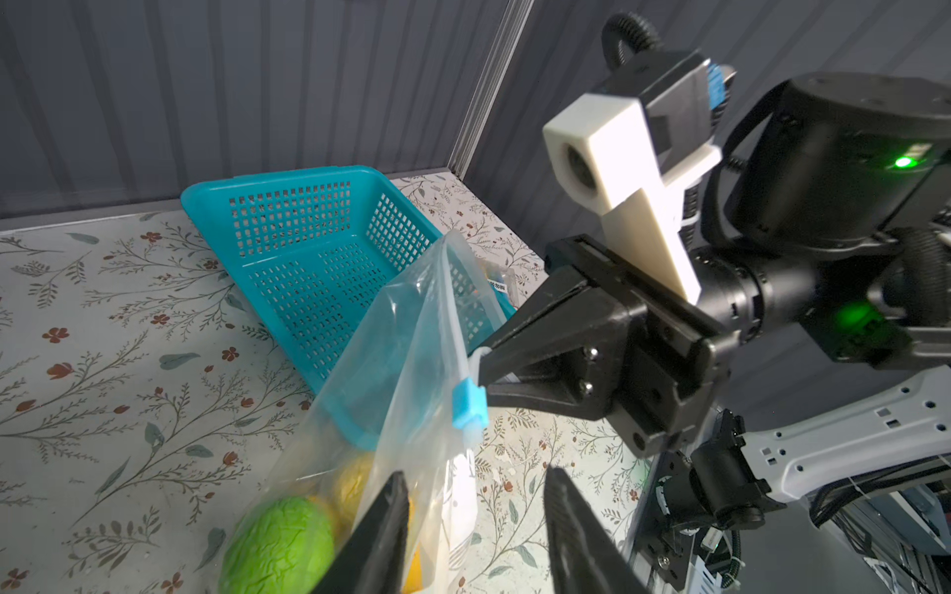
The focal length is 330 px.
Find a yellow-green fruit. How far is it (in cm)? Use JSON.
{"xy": [279, 558], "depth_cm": 20.2}
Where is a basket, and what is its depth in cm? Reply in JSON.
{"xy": [312, 236], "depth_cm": 50.7}
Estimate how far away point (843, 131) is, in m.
0.131
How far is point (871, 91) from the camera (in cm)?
13.7
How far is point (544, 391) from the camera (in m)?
0.169
